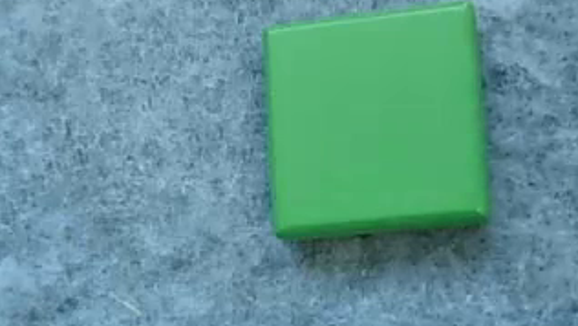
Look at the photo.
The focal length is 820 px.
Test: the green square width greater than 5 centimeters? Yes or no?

no

